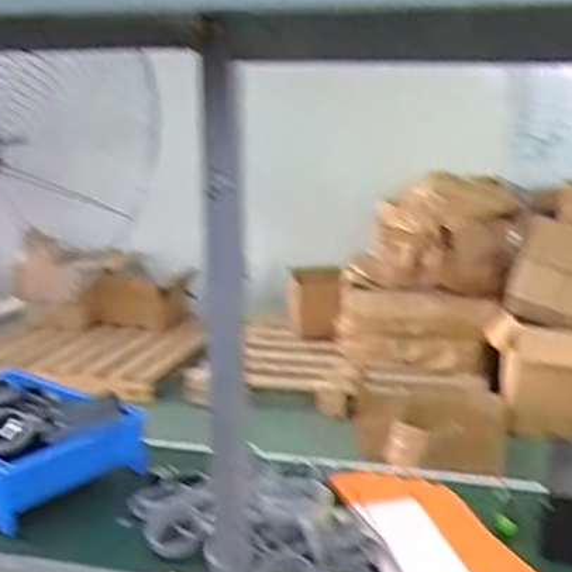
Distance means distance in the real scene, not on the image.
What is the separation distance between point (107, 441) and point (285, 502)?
10.60 inches

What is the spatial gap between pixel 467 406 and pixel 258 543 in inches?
73.81

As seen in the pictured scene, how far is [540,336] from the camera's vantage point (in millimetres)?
2755

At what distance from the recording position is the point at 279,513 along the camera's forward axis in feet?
2.98

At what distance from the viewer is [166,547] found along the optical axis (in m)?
0.90

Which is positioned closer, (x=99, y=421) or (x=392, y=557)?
(x=392, y=557)

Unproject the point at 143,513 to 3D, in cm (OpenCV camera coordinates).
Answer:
(-17.2, 27.5, 100.5)

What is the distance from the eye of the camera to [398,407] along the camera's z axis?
271.4 cm

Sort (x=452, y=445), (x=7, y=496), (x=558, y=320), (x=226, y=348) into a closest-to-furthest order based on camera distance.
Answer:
(x=226, y=348) < (x=7, y=496) < (x=452, y=445) < (x=558, y=320)

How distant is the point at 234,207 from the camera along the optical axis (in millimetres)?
736

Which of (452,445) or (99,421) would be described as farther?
(452,445)

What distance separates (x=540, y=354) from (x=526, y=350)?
0.163 feet

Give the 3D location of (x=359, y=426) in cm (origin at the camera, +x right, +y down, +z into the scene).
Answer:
(25.2, 47.7, 277.8)

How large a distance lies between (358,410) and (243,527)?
6.513 ft

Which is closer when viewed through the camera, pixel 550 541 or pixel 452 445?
pixel 550 541

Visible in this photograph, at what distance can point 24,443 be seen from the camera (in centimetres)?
99.2

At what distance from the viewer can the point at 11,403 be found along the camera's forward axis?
1084mm

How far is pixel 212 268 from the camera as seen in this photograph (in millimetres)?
761

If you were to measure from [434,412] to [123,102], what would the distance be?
1452 mm

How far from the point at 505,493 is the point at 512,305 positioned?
183.5 centimetres

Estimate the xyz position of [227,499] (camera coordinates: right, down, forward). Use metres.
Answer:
(-0.062, 0.228, 0.881)

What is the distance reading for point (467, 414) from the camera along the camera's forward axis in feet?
8.59

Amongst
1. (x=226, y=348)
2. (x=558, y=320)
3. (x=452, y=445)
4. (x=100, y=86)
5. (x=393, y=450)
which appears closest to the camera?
(x=226, y=348)
